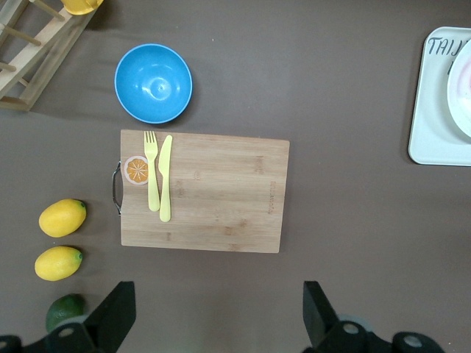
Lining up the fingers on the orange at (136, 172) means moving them 18.9 centimeters left and 4.2 centimeters up.
